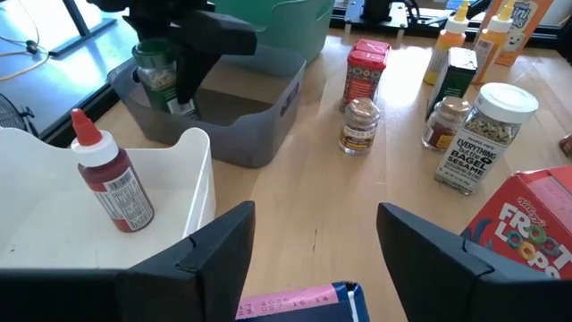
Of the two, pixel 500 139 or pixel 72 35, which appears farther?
pixel 72 35

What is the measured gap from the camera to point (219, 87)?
44.6 centimetres

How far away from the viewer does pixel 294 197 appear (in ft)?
0.999

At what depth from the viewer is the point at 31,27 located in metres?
2.646

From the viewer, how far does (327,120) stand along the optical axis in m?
0.396

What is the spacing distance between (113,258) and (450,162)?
33.3 cm

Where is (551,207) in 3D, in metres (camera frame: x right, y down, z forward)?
(0.138, 0.023, 0.150)

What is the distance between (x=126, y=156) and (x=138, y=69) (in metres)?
0.119

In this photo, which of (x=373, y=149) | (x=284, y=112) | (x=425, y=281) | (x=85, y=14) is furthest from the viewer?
(x=85, y=14)

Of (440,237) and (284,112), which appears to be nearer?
(440,237)

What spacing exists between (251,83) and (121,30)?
2.890 metres

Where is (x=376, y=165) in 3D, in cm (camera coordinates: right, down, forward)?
(10.3, 0.1, 33.9)

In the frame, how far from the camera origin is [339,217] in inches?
11.35

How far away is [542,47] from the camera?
0.563m

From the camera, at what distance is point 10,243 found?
25.9cm

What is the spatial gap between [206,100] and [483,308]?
0.416 metres

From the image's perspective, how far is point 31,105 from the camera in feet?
6.024

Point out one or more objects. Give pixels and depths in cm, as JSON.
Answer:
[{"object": "pink-and-blue box", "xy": [299, 302], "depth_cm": 11.0}, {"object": "small red-capped bottle", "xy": [110, 182], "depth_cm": 22.1}]
